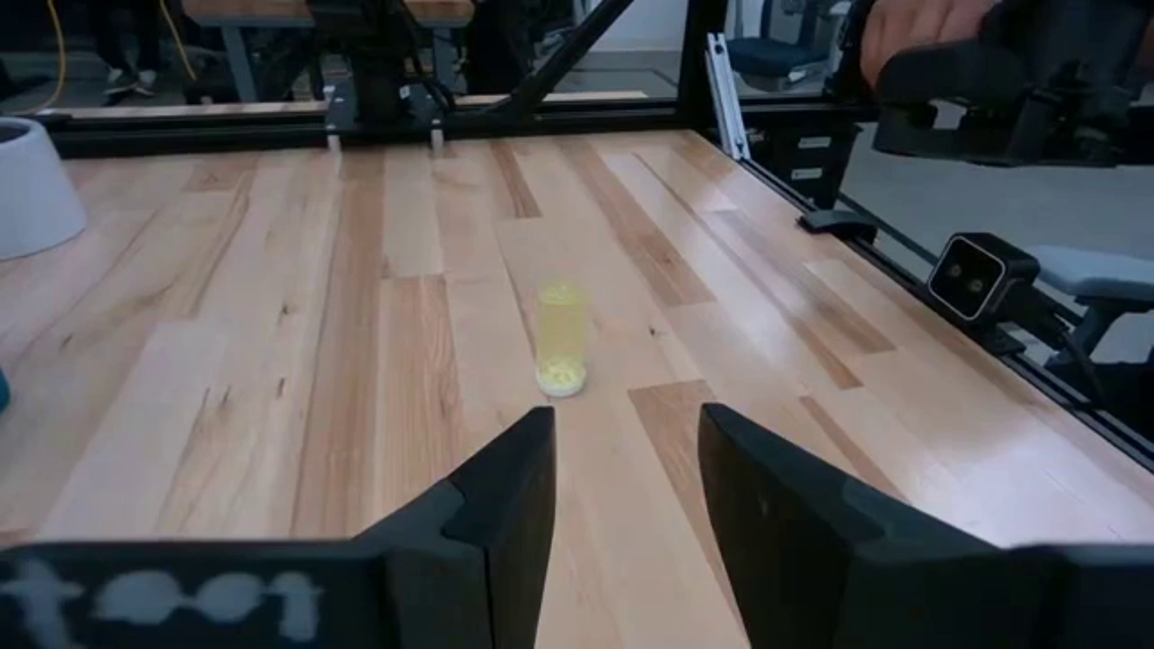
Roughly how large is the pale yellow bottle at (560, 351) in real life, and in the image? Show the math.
Real size ≈ 6.2 cm
Opposite edges: (560, 282), (560, 397)
Size in the image = 397 − 282 = 115 px
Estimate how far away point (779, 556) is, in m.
0.074
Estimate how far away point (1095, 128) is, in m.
0.267
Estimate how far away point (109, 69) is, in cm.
351.4
